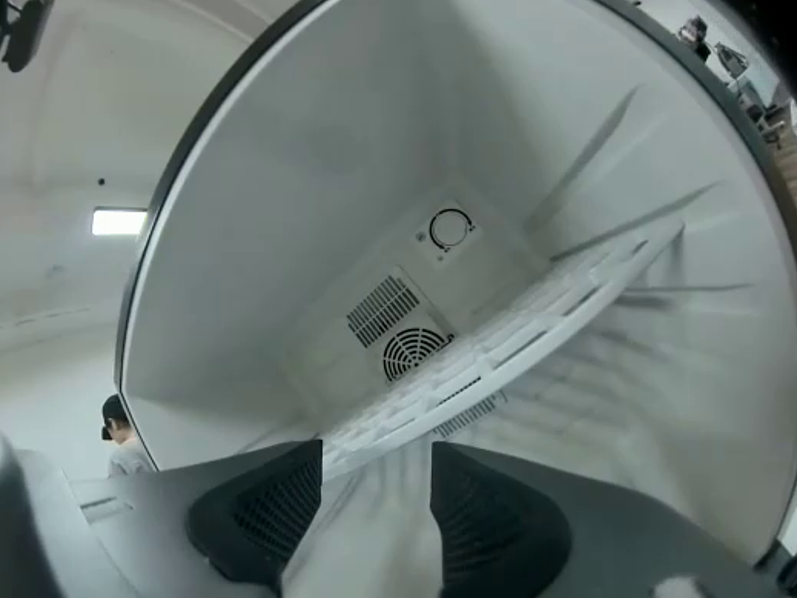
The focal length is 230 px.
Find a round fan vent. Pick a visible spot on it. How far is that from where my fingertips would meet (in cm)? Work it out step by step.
Where the fingertips would meet: at (365, 442), depth ≈ 10.7 cm
Round fan vent: at (416, 351), depth ≈ 24.9 cm
Ahead = object depth − fingertip depth = 24.9 − 10.7 = 14.2 cm
Right of the fingertips ≈ 4.8 cm
Down from the fingertips ≈ -3.4 cm
Straight-line distance = √(ahead² + right² + down²) = √(14.2² + 4.8² + (-3.4)²) = 15.4 cm
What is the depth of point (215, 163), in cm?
8.1
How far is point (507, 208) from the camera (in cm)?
18.7
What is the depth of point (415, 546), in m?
0.251
